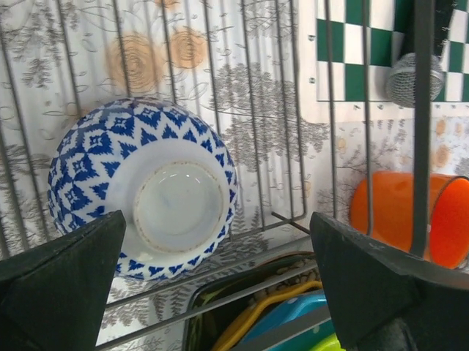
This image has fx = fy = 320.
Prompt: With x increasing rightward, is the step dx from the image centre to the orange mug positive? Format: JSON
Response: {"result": "yes"}

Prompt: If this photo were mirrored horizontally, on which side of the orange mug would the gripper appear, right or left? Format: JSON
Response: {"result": "right"}

